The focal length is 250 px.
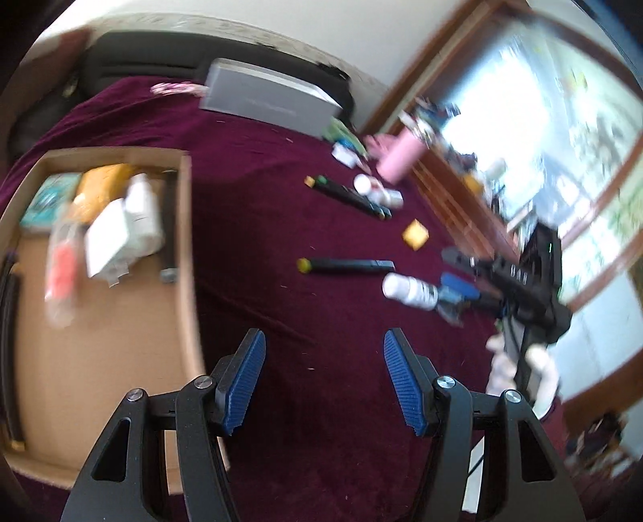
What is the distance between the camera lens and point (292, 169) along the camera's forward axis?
0.373 meters

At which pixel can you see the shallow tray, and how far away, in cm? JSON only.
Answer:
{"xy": [186, 225], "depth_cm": 17.1}

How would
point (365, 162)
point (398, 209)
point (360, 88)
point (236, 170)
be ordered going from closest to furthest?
1. point (236, 170)
2. point (398, 209)
3. point (365, 162)
4. point (360, 88)

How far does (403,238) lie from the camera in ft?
1.380

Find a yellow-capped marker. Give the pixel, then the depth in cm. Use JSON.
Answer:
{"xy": [346, 265], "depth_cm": 27.9}

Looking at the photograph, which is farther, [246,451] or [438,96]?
[438,96]

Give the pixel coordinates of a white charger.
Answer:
(107,237)

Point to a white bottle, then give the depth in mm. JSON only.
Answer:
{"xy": [141, 213], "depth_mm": 158}

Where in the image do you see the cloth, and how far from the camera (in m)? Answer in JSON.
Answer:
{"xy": [348, 301], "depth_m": 0.262}

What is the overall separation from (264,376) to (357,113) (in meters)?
1.968

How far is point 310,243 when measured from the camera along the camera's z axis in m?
0.286

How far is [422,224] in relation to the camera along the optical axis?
514mm

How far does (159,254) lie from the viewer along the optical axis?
0.563ft

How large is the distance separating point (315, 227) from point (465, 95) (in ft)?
5.169

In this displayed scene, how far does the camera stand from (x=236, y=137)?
0.354 m

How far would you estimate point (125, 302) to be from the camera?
140mm

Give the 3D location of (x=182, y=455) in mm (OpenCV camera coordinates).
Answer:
(-35, 46, 42)

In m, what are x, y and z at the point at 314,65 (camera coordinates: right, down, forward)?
(-0.056, -1.319, 1.166)

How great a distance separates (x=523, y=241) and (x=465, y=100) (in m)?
0.960

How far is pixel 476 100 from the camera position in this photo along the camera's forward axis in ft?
3.295

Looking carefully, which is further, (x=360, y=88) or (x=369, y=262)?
(x=360, y=88)

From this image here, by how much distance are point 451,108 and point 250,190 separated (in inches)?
52.19
